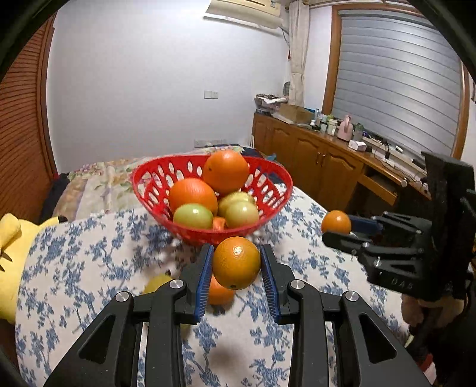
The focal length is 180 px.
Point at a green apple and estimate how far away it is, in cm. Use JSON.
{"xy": [192, 215], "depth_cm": 22.6}
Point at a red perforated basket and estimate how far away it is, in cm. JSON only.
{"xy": [152, 179], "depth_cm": 29.1}
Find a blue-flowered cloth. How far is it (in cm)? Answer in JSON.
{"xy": [240, 328], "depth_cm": 17.8}
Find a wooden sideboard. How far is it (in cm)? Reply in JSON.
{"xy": [321, 164], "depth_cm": 139.9}
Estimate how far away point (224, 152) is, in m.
0.31
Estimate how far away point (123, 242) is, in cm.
25.8
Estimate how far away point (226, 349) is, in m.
0.15
